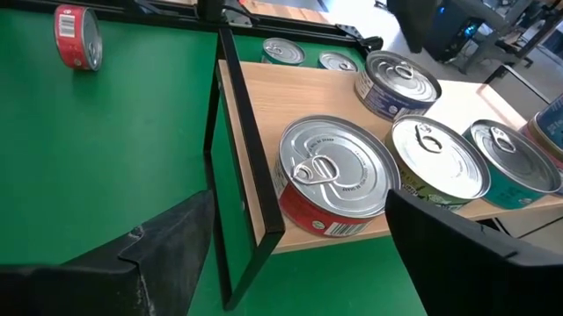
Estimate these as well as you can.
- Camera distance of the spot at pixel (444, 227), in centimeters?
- I'd estimate 7.6 centimeters.
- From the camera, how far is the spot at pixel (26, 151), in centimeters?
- Roughly 32.4 centimeters from the viewpoint.
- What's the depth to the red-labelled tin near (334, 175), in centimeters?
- 18.3 centimeters or so.
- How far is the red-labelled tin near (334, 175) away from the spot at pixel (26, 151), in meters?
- That's roughly 0.353 meters.
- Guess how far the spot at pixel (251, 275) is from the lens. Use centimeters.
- Estimated at 20.0 centimeters.
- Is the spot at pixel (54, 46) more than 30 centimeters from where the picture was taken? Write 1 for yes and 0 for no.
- 1
